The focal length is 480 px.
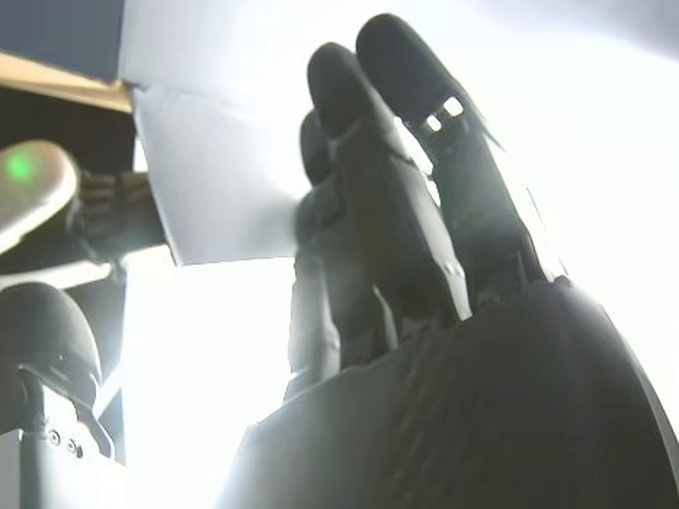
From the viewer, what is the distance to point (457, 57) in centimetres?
34.8

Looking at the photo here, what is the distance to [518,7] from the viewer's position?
322mm

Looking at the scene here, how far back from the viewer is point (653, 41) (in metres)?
0.274

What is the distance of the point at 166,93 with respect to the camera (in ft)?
0.531

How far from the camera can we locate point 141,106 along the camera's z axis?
155mm
